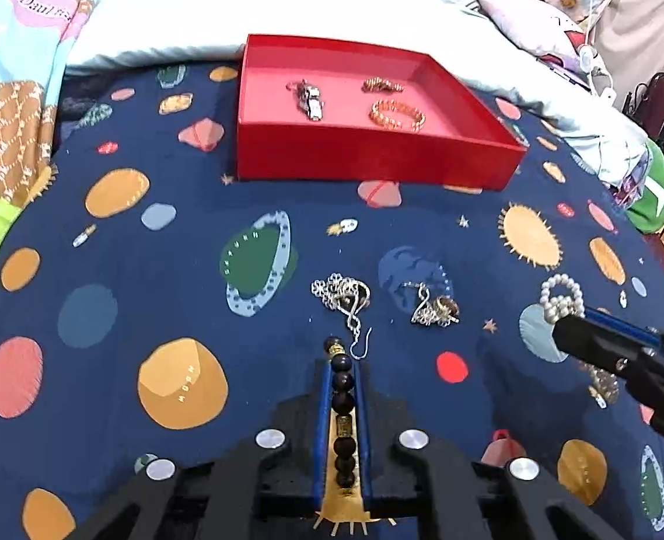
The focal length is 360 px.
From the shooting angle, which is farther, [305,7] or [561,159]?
[305,7]

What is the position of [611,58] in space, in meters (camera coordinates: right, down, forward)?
(1.038, -0.802, 0.855)

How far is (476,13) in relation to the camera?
2.997ft

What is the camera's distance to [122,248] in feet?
0.66

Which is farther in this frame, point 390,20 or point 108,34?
point 390,20

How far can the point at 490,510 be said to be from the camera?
2.36 inches

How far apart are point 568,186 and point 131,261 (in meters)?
0.45

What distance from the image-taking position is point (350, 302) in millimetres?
206

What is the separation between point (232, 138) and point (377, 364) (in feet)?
0.73

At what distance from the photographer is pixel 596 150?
531mm

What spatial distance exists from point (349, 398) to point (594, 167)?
2.287 feet

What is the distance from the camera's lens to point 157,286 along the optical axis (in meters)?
0.19

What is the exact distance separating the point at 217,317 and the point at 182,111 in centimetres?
23.6

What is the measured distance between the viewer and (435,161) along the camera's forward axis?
268 mm

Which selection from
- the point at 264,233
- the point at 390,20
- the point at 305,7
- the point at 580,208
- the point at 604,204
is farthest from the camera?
the point at 390,20

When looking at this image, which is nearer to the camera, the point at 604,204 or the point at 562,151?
the point at 604,204

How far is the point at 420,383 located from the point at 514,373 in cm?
6.6

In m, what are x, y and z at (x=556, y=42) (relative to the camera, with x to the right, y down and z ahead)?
(0.664, -0.684, 0.754)

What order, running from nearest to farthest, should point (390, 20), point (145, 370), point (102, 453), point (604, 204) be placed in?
1. point (102, 453)
2. point (145, 370)
3. point (604, 204)
4. point (390, 20)

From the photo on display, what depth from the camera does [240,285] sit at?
20.1 cm

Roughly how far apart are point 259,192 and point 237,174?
1.08 inches

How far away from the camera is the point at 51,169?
0.773 feet

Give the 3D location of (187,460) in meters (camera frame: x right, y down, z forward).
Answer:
(-0.066, 0.086, 0.137)
